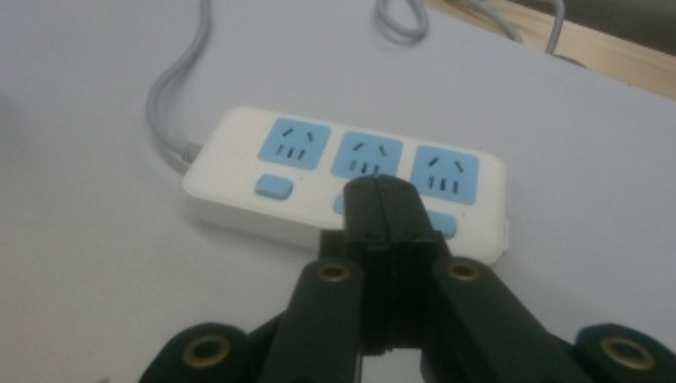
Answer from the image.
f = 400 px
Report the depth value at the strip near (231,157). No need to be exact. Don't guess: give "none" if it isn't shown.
About 0.22 meters.
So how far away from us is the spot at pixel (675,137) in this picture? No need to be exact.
About 0.26 meters.
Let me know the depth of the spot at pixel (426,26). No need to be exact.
About 0.33 meters.
